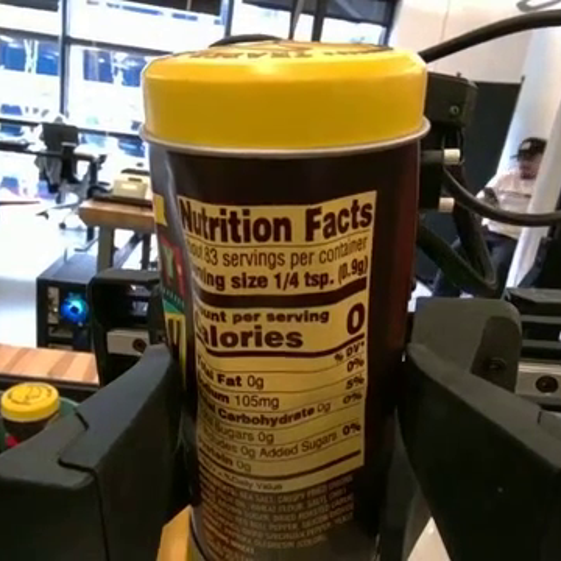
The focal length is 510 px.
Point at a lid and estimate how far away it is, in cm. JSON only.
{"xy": [264, 95], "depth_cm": 7.0}
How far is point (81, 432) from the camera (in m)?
0.067
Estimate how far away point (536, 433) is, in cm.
6.7
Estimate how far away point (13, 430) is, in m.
0.443
